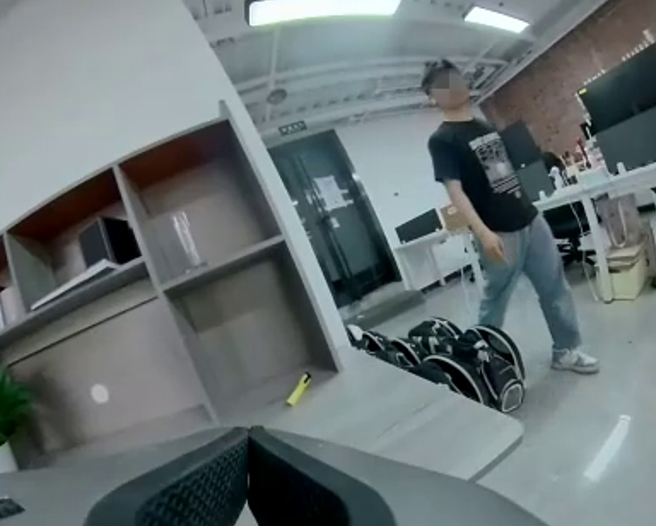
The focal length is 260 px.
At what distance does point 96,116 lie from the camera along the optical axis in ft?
1.594

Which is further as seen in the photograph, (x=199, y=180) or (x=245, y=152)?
(x=199, y=180)

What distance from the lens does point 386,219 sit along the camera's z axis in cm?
362.6

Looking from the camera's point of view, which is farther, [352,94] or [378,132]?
[378,132]

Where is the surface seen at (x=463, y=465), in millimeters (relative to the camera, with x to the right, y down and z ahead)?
(126, 161, 179)

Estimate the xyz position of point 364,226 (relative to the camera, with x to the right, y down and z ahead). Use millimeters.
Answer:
(494, -488, 3568)

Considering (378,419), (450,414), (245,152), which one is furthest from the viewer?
(245,152)

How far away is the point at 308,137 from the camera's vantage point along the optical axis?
3.518 meters

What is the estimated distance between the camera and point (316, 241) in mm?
3389

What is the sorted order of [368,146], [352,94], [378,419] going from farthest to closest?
[368,146], [352,94], [378,419]

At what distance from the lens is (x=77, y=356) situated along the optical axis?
404 mm

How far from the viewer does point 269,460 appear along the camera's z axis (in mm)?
78

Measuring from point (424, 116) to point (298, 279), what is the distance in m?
4.564

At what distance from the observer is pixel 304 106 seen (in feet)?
10.121

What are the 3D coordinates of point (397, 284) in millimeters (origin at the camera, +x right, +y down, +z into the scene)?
(936, 275, 3577)

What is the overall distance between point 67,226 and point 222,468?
70.0 cm

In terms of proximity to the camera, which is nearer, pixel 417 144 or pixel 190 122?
pixel 190 122

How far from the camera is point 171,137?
42.5cm

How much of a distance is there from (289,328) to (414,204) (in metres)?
3.582

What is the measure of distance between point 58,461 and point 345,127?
4.258 meters

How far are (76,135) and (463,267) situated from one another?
165.55 inches

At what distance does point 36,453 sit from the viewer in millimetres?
289

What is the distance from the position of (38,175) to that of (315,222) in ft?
10.059
